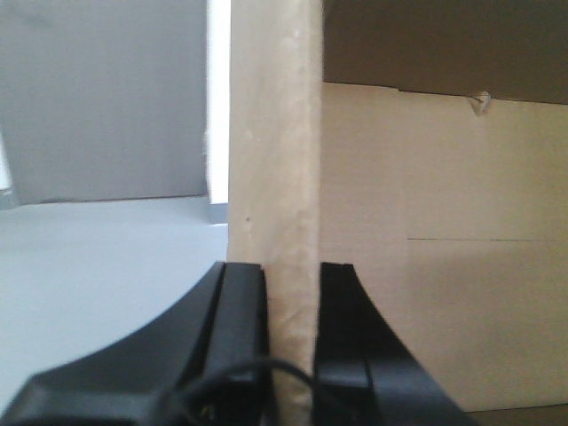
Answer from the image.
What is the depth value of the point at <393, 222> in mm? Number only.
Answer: 361
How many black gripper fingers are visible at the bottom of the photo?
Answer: Two fingers.
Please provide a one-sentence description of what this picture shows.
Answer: A black two-fingered gripper is positioned at the edge of a brown cardboard wall, with the cardboard interior on the right and a pale surface with a grey panel behind it on the left.
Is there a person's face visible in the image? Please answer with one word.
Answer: No
